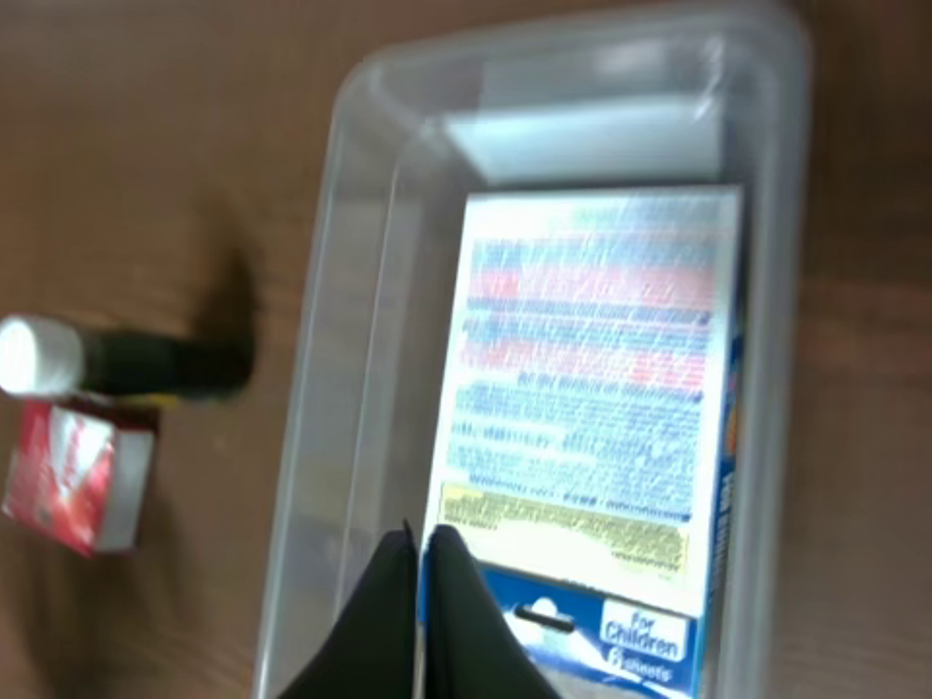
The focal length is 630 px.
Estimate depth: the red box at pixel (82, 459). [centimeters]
The red box at pixel (82, 459) sits about 33.9 centimetres away.
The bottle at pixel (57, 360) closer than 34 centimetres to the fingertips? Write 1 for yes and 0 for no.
1
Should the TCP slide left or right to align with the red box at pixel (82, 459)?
Left for the red box at pixel (82, 459).
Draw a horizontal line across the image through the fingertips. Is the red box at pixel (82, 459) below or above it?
In the image, the red box at pixel (82, 459) is above the fingertips.
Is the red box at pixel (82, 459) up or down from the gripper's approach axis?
For pointing at the red box at pixel (82, 459), the required vertical shift in the gripper frame is down.
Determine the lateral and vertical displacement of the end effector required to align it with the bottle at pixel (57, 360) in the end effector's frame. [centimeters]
To center the bottle at pixel (57, 360) on the tool axis, the gripper moves 14.4 centimetres to the left and 3.7 centimetres down.
